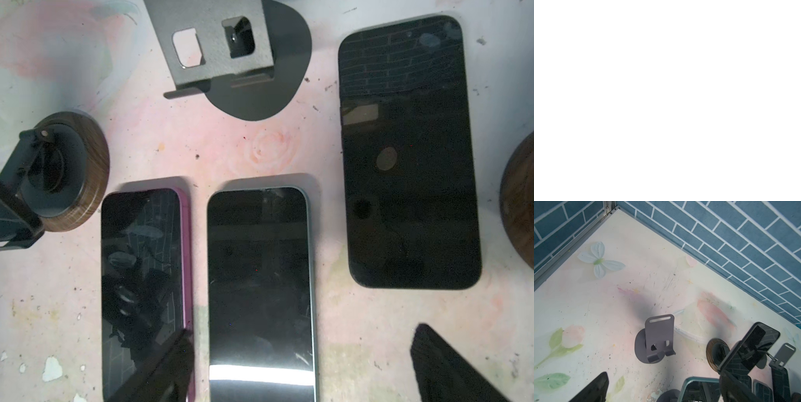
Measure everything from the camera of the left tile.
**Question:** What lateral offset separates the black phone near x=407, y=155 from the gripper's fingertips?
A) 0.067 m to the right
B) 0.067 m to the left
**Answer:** A)

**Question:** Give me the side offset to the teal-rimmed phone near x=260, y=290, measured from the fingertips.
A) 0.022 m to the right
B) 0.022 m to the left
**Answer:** B)

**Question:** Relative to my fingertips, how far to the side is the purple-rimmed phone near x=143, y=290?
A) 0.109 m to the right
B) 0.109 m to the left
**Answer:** B)

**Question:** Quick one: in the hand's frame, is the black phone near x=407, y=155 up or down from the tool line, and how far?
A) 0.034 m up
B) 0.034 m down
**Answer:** A)

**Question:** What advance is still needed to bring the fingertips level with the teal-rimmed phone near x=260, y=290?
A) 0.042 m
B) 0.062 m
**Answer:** B)

